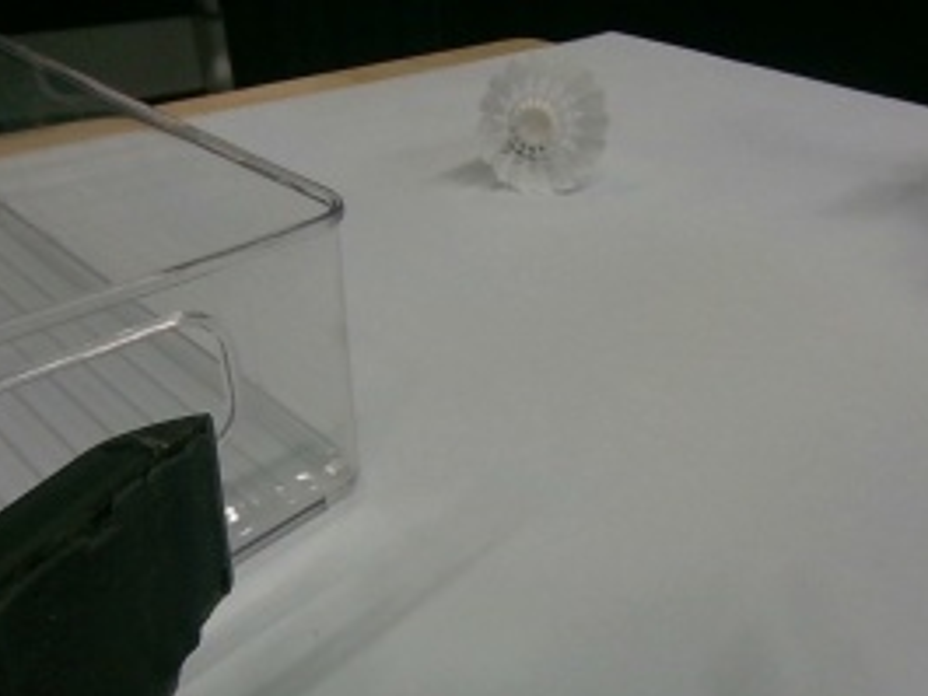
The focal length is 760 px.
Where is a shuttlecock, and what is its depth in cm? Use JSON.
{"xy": [541, 120], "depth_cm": 37.0}
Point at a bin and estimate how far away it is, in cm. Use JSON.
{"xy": [12, 330], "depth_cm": 11.8}
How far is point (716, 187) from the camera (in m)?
0.393
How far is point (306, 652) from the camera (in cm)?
16.4
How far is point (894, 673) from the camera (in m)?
0.170
